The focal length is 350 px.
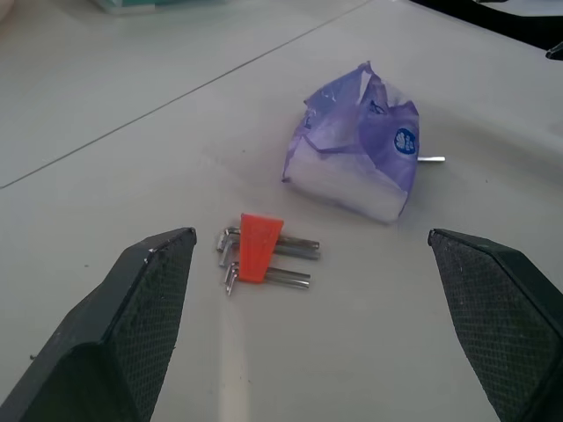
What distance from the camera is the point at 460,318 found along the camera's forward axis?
0.283 ft

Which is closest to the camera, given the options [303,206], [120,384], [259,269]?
[120,384]

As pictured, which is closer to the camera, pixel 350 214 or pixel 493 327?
pixel 493 327

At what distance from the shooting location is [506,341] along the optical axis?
0.07 m

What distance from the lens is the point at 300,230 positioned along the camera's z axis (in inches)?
9.57

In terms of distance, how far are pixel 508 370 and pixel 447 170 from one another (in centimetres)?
28.4

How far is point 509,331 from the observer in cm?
6.8

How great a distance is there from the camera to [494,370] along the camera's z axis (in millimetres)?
72

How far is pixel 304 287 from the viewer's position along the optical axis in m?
0.21

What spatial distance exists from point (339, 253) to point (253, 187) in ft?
0.27

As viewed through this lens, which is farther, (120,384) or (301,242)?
(301,242)

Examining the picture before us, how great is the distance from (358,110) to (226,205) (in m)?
0.12

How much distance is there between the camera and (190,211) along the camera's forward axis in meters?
0.24

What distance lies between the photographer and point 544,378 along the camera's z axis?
0.06 m

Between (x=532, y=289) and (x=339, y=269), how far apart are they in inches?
6.36

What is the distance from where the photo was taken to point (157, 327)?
0.237 feet

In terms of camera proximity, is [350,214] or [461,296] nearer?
[461,296]

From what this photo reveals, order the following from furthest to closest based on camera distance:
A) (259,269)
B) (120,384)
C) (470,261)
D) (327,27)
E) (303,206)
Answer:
1. (327,27)
2. (303,206)
3. (259,269)
4. (470,261)
5. (120,384)

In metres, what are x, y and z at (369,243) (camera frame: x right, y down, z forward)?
(0.062, 0.022, 0.245)

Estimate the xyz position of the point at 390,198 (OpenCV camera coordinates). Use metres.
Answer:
(0.079, -0.011, 0.254)

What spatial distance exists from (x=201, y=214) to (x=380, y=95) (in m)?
0.19

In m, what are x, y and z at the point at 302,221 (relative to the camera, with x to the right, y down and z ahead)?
(0.014, 0.006, 0.249)
